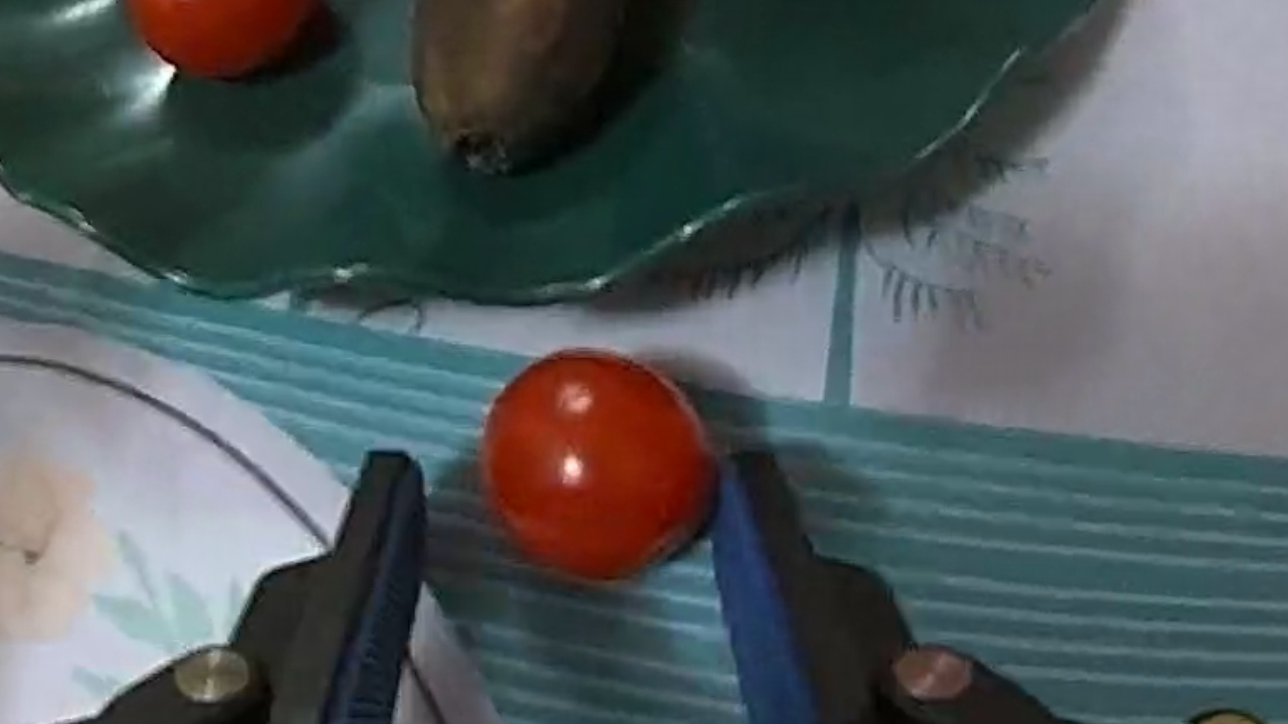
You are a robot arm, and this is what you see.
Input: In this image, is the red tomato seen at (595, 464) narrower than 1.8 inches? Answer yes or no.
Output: yes
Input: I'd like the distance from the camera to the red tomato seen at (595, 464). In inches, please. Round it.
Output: 4 inches
